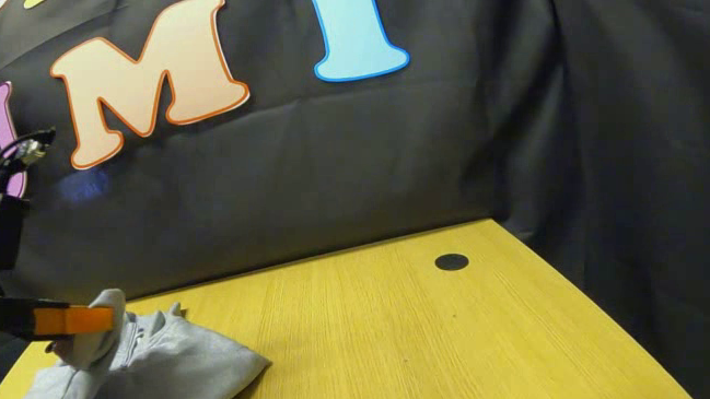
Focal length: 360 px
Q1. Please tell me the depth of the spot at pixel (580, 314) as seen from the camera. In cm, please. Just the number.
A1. 35.0

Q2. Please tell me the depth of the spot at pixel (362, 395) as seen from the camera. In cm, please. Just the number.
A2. 30.9

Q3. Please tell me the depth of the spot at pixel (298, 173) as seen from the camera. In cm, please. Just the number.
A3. 62.9

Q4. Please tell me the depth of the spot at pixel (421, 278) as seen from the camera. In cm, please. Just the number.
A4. 52.3

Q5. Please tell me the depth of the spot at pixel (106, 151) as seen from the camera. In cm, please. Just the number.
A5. 55.7

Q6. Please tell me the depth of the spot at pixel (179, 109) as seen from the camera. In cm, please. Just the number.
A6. 57.4

